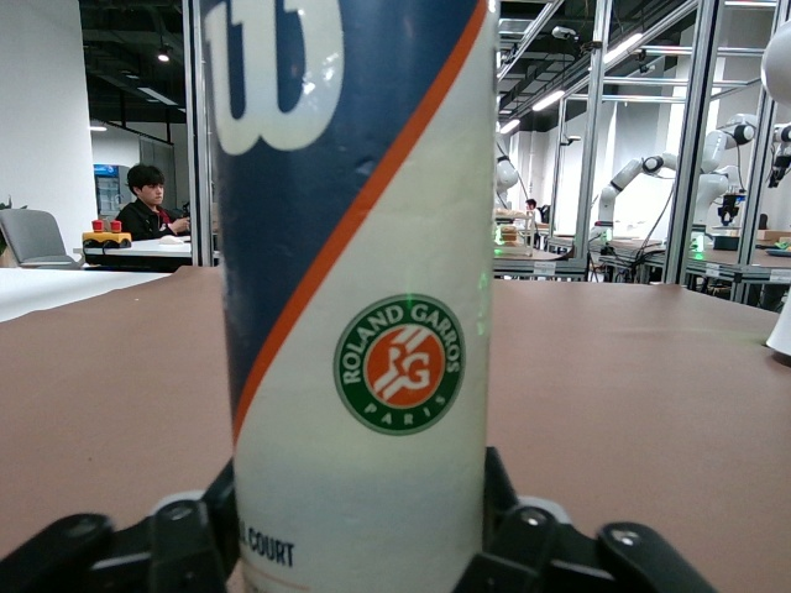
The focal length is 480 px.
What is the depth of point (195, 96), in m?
1.060
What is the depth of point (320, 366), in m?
0.097
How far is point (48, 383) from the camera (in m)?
0.410
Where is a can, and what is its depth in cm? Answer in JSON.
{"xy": [352, 108], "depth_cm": 8.7}
